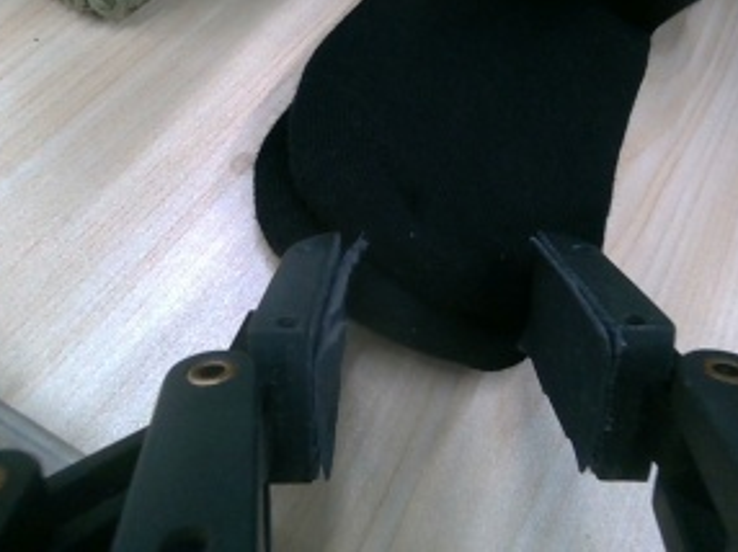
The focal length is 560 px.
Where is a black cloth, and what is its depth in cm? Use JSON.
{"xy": [439, 150], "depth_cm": 11.9}
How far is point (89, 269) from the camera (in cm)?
11.3
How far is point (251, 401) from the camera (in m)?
0.061
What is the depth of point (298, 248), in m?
0.091
